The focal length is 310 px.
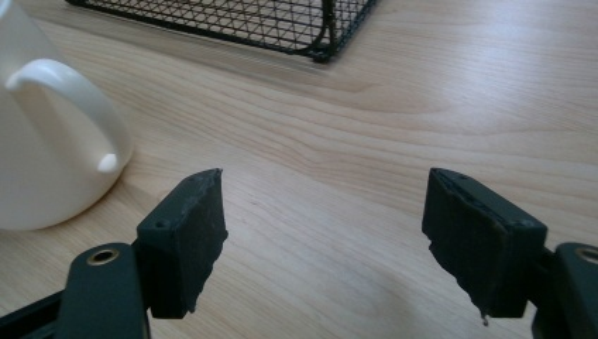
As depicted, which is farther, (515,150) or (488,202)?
(515,150)

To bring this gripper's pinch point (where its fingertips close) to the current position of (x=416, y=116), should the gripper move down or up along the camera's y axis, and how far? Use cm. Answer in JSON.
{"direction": "up", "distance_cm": 3.8}

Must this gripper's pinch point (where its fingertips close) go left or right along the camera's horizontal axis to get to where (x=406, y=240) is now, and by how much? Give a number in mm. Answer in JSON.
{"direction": "right", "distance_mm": 41}

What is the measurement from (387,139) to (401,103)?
0.102 feet

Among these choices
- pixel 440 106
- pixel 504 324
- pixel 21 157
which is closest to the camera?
pixel 504 324

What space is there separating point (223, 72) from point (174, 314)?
19.4 centimetres

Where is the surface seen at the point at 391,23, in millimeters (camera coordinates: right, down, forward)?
(74, -117, 245)

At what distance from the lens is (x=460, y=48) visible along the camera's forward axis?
8.52 inches

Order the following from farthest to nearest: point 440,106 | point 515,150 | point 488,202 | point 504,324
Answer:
point 440,106 > point 515,150 > point 504,324 > point 488,202

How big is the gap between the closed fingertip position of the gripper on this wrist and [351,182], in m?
0.054

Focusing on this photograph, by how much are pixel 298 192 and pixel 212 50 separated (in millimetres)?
157

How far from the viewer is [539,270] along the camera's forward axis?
0.065 meters

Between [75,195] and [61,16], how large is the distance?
27.4 cm

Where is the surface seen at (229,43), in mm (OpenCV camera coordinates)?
(-57, -104, 253)

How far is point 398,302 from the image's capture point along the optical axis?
0.126 m

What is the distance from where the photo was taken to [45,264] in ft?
0.505

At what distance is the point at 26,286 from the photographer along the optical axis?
148 mm

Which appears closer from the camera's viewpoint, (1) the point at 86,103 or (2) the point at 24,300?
(1) the point at 86,103

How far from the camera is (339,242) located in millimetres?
144

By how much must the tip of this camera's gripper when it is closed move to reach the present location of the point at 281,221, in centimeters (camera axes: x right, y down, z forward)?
(-1.7, 1.9, 4.1)

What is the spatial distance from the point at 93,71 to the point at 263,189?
196mm

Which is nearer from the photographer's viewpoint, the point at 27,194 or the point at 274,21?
the point at 27,194

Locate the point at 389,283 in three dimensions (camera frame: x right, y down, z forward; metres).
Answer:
(0.039, 0.049, 0.131)

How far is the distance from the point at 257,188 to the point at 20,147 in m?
0.104

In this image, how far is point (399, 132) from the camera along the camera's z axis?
0.179m

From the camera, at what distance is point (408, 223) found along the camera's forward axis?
14.6cm

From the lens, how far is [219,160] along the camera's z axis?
181 mm
